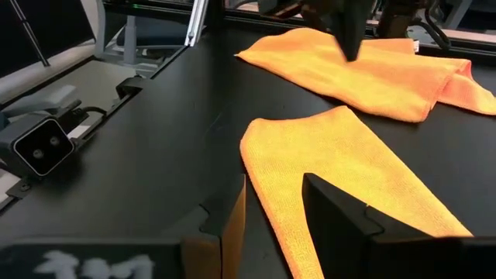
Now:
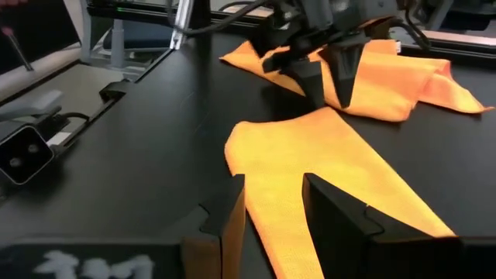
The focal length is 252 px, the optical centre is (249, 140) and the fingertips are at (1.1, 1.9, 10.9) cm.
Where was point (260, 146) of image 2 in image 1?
[276, 144]
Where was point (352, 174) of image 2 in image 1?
[368, 174]
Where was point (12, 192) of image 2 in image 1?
[34, 183]
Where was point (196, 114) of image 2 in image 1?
[211, 110]
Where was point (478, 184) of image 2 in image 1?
out of view
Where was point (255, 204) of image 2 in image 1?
[270, 201]
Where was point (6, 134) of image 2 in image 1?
[31, 126]
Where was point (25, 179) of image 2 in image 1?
[46, 170]
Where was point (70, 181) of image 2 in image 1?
[88, 175]
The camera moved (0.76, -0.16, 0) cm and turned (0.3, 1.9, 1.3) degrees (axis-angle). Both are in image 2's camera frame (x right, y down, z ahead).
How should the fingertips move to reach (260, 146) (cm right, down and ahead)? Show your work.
In image 1: (276, 144)
Lens distortion: small
Without the rotation = (276, 144) rotated by (-0.3, -1.9, -1.3) degrees = (268, 145)
Disparity in x = 268 - 260 = 8 px, too small to triangulate
Estimated depth ≈ 27.8 cm
Right of the camera = (x - centre x) × depth / focal length = (260 - 249) × 27.8 / 252 = 1.2 cm
Down from the camera = (y - centre y) × depth / focal length = (146 - 140) × 27.8 / 252 = 0.7 cm
Offset = (right, down, depth) - fingertips = (1.2, 0.7, 27.8) - (1.1, 1.9, 10.9) = (0.1, -1.2, 16.9) cm
Would closing now pinch that exact spot? no
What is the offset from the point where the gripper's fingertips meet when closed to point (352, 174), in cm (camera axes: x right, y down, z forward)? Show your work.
In image 1: (368, 174)
Lens distortion: small
Without the rotation = (368, 174) rotated by (-0.3, -1.9, -1.3) degrees = (359, 172)
Disparity in x = 359 - 352 = 7 px, too small to triangulate
Estimated depth ≈ 25.5 cm
Right of the camera = (x - centre x) × depth / focal length = (352 - 249) × 25.5 / 252 = 10.4 cm
Down from the camera = (y - centre y) × depth / focal length = (174 - 140) × 25.5 / 252 = 3.4 cm
Offset = (right, down, depth) - fingertips = (10.4, 3.4, 25.5) - (1.1, 1.9, 10.9) = (9.3, 1.5, 14.6) cm
Would closing now pinch that exact spot? no
